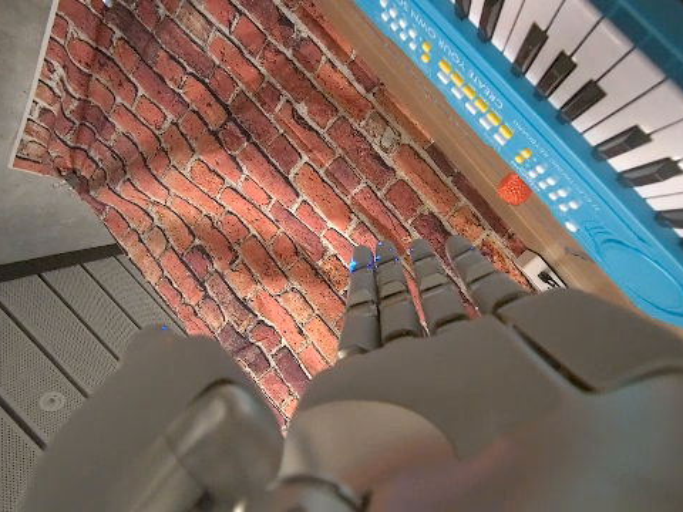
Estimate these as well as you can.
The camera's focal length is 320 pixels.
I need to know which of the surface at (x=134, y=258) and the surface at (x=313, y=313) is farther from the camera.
the surface at (x=134, y=258)
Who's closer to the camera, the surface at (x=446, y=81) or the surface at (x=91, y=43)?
the surface at (x=446, y=81)
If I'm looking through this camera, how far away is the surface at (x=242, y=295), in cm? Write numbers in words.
eighty-eight centimetres
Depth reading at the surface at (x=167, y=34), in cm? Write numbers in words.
ninety centimetres
